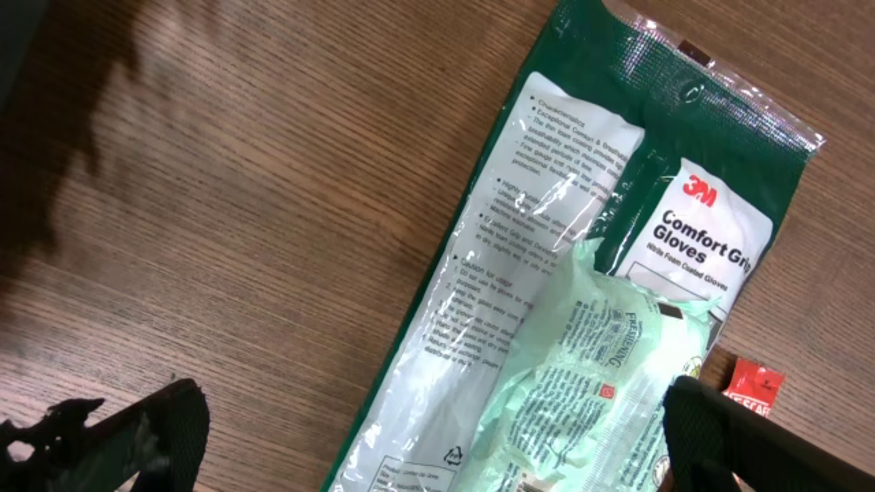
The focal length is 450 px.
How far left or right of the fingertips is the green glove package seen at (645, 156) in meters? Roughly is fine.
0.08 m right
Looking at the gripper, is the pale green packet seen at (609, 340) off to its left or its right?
right
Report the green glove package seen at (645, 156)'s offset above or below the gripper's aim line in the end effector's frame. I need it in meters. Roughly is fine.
0.03 m up
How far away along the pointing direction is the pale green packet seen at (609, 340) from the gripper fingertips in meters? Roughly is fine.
0.05 m
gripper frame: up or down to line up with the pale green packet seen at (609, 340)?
down
